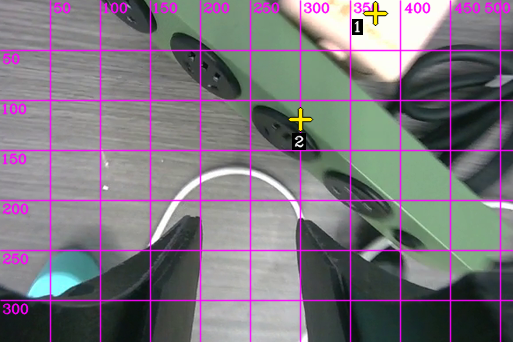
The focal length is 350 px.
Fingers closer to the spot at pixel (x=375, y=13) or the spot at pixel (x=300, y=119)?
The spot at pixel (x=300, y=119).
